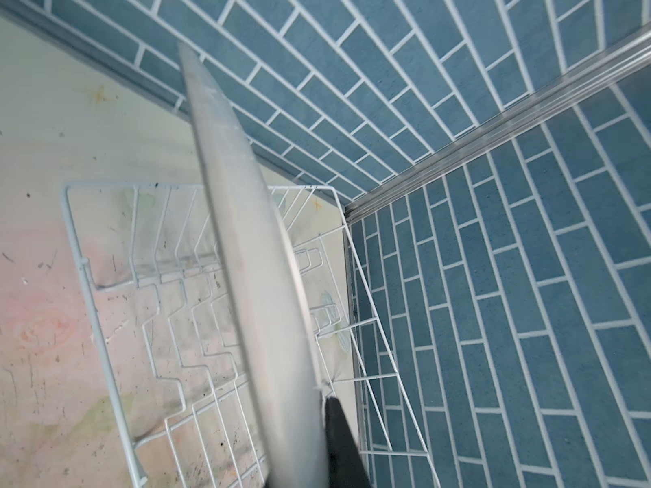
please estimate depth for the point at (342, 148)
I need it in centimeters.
I'd say 53.9 centimeters.
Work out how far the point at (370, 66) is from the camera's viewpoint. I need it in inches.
Maybe 16.0 inches.
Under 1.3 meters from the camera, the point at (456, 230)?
yes
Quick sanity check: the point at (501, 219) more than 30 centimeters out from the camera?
yes
